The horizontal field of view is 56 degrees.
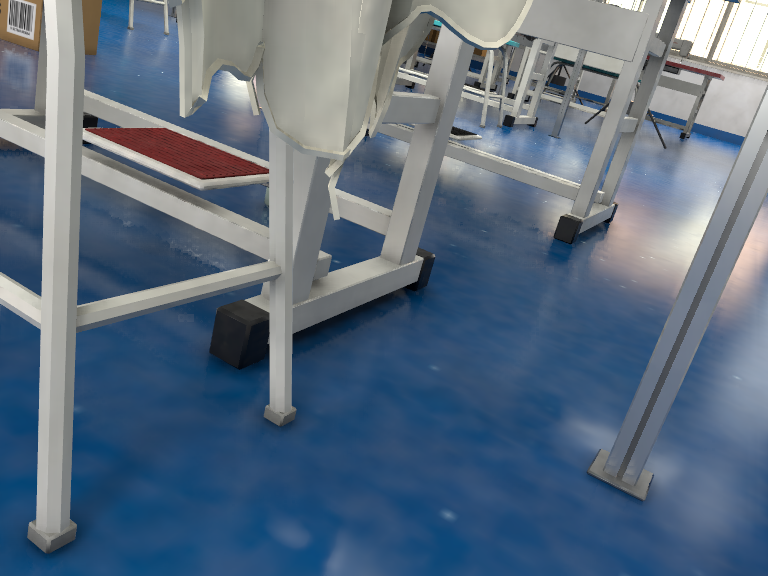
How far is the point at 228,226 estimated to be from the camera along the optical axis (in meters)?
1.047

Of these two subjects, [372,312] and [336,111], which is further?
[372,312]

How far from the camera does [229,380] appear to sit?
0.845 metres

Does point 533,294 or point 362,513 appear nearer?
point 362,513

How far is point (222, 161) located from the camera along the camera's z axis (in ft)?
3.828

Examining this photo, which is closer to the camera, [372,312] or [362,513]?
[362,513]

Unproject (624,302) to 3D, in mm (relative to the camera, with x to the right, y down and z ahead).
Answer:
(518, 31, 1554)

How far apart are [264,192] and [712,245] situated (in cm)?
109.6

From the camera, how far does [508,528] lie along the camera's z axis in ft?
2.357

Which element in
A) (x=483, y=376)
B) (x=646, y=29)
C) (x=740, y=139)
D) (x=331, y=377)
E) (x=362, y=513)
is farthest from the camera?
(x=740, y=139)

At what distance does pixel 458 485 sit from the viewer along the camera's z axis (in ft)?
2.511

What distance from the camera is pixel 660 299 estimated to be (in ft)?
5.412

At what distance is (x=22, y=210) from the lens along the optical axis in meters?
1.173

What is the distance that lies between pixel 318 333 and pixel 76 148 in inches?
22.31

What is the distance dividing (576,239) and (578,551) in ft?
4.425

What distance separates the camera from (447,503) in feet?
2.399

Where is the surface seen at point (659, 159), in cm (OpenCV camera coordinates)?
(190.9, -89.1, 499.6)

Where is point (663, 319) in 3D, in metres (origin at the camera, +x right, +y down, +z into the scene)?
(0.586, 0.066, 1.511)

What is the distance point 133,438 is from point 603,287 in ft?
3.902

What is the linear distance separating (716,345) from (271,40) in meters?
1.368

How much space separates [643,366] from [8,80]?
1.873 m

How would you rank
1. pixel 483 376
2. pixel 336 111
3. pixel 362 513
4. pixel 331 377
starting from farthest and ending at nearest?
pixel 483 376 > pixel 331 377 > pixel 362 513 > pixel 336 111

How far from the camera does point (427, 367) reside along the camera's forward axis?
101.2 cm
